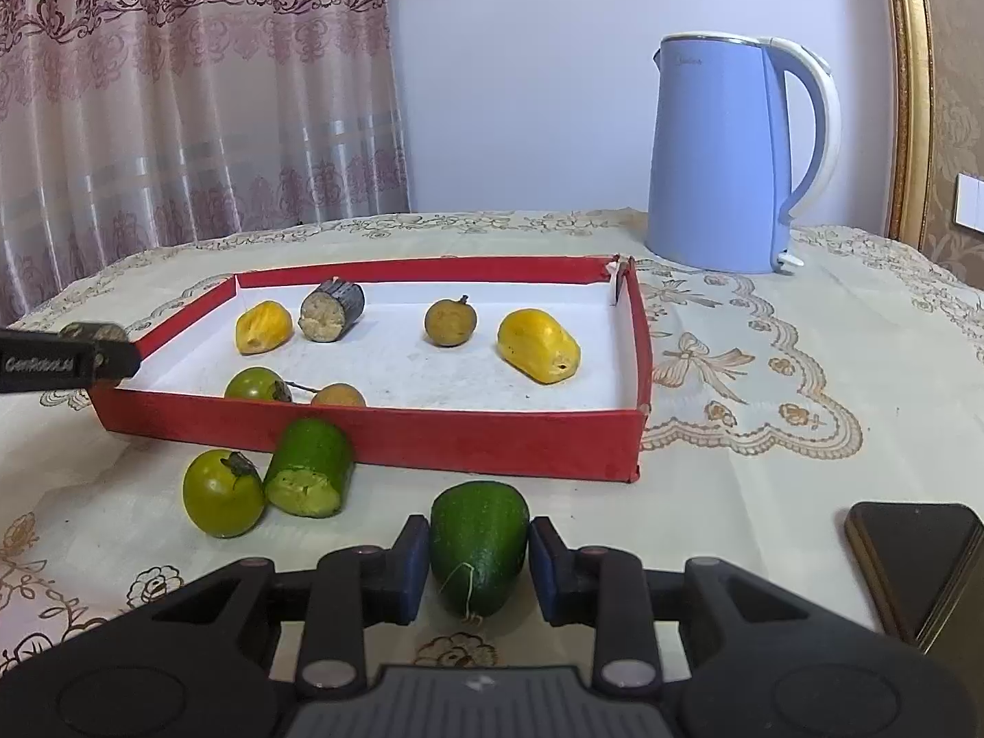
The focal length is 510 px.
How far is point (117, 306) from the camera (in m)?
0.496
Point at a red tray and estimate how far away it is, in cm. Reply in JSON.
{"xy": [494, 440], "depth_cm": 20.1}
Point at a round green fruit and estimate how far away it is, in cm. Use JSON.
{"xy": [223, 492], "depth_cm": 17.5}
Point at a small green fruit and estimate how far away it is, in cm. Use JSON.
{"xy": [253, 383], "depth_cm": 23.1}
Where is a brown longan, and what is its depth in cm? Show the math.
Pixel: (450, 321)
Endpoints: (424, 327), (477, 318)
Size in pixels = sqrt((477 - 424)**2 + (327 - 318)**2) = 54 px
Real size ~ 3.3 cm
Distance = focal length * real size / size in pixels = 510 * 3.3 / 54 = 31.2 cm
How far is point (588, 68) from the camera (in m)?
0.982
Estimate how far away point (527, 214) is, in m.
0.647
